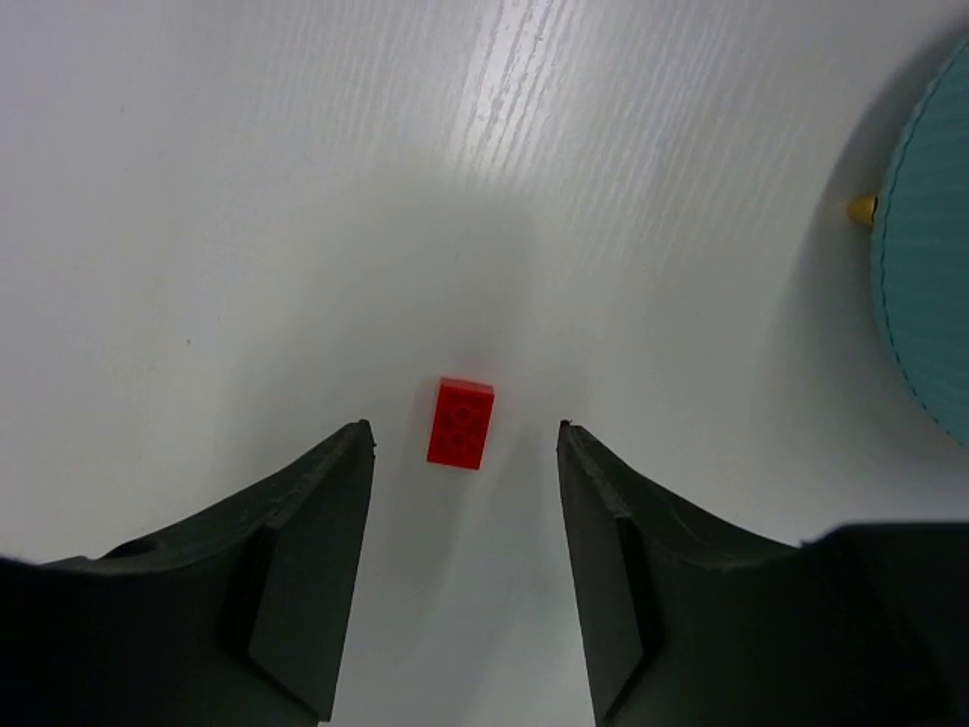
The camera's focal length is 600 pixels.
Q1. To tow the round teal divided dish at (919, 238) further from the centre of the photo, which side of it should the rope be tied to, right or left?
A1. Right

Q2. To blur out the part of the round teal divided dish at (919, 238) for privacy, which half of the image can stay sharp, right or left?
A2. Left

